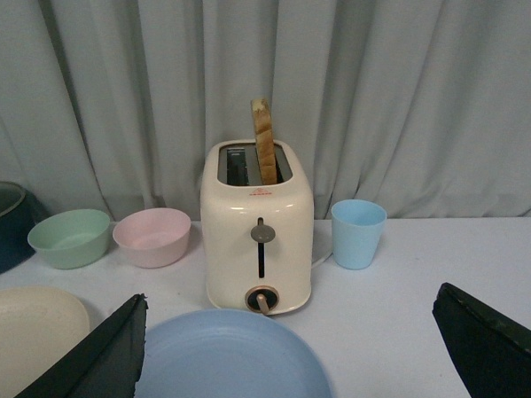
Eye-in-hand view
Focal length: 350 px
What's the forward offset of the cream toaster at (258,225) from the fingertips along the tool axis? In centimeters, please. 22.8
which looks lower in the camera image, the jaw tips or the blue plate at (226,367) The blue plate at (226,367).
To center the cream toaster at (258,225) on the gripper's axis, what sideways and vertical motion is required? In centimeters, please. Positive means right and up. 0.2, -11.6
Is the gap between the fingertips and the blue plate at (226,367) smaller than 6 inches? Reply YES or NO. NO.
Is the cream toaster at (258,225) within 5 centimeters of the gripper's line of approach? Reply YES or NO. NO.
